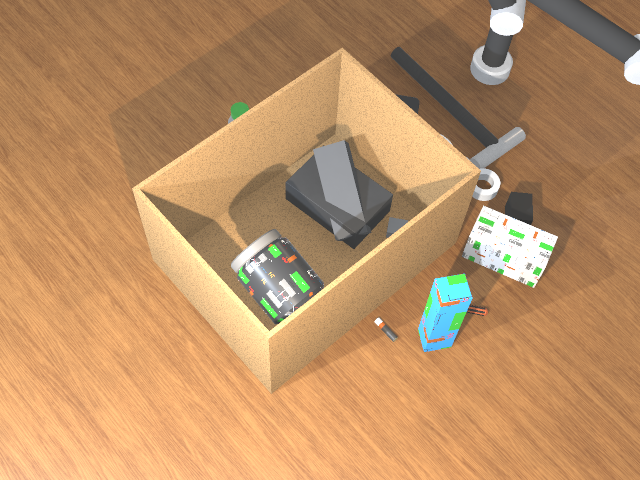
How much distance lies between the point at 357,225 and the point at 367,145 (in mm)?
160

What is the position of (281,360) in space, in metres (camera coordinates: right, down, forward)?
(-0.054, 0.171, 1.251)

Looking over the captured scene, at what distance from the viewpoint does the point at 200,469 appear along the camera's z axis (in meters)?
1.28

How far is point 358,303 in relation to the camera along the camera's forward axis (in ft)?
4.33

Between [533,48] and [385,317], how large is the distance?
636mm

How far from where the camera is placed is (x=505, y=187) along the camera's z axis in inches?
60.12

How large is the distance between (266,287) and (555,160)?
65.4 cm

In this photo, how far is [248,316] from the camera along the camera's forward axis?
1.16 m

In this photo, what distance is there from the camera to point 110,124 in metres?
1.56

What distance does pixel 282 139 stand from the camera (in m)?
1.44

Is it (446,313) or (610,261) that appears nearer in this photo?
(446,313)

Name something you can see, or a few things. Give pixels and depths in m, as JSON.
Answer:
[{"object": "box", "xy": [509, 246], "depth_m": 1.385}, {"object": "hammer", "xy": [461, 113], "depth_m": 1.570}]

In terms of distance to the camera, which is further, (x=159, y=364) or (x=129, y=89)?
(x=129, y=89)

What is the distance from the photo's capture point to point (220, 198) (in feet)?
4.71

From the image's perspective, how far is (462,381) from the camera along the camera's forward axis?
53.37 inches

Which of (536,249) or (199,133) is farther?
(199,133)

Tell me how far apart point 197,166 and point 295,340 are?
0.989 ft

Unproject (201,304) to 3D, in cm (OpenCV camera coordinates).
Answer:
(-18.1, 9.8, 134.7)
